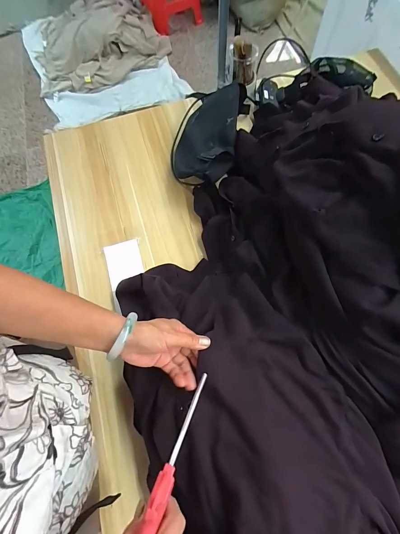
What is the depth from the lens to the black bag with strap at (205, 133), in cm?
64.4
